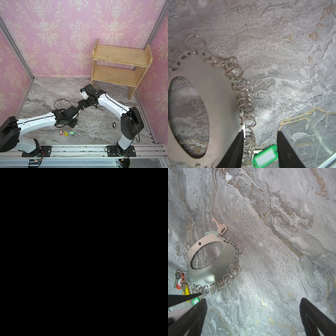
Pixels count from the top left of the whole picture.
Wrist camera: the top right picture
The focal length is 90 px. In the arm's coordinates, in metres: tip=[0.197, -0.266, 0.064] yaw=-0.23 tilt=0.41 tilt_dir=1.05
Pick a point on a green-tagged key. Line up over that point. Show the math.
Green-tagged key: at (265, 157)
Going straight down, the gripper lands at: (254, 114)
Error right in the image ≈ 0.016 m
Error up in the image ≈ -0.070 m
Image right, in the arm's axes = (cos(yaw), sin(yaw)) = (cos(-0.23), sin(-0.23)) = (0.974, -0.228)
Image up, in the arm's axes = (-sin(yaw), cos(yaw)) = (0.228, 0.974)
Move = error right * image right + error up * image up = 0.016 * (0.974, -0.228) + (-0.070) * (0.228, 0.974) = (0.000, -0.072) m
Target = tip + move = (0.197, -0.266) + (0.000, -0.072) = (0.197, -0.338) m
Length of the move = sqrt(0.000^2 + (-0.072)^2) = 0.072 m
Lined up before the move (within 0.02 m)? 0.072 >= 0.02, so no
